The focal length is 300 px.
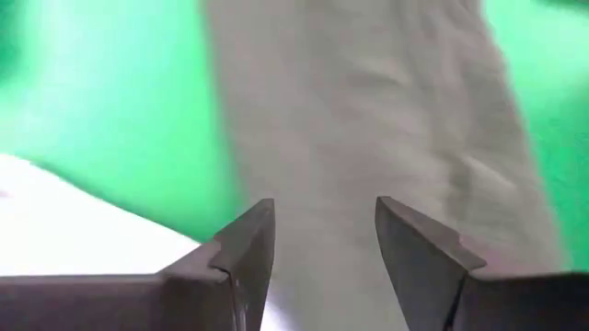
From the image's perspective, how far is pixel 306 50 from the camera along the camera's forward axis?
236mm

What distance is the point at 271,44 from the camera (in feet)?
0.759

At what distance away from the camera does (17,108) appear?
0.629ft

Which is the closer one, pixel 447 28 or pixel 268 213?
pixel 268 213

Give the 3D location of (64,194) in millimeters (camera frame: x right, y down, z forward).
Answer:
(-148, 18, 190)

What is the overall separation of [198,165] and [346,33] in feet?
0.514

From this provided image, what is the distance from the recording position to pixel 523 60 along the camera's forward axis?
0.267 metres

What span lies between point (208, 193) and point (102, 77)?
0.109 m

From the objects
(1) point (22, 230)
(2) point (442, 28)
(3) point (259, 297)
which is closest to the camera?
(3) point (259, 297)

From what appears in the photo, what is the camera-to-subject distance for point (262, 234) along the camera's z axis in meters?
0.081

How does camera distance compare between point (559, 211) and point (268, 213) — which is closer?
point (268, 213)

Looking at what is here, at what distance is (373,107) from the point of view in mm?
236

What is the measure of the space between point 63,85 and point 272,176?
154mm

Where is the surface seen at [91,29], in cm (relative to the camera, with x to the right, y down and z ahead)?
(-14.3, -9.7, 20.8)

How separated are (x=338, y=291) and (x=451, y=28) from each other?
0.237 meters

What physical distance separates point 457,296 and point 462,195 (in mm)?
201

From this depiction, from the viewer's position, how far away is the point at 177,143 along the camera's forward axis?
0.210 metres

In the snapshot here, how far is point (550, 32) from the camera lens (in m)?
0.277

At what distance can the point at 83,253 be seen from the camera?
18.7 centimetres

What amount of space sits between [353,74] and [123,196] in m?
0.191

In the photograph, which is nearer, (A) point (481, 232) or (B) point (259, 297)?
(B) point (259, 297)

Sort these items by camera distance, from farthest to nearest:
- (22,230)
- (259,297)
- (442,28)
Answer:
(442,28)
(22,230)
(259,297)

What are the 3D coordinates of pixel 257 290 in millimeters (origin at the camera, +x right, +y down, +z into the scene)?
(-10, 32, 78)
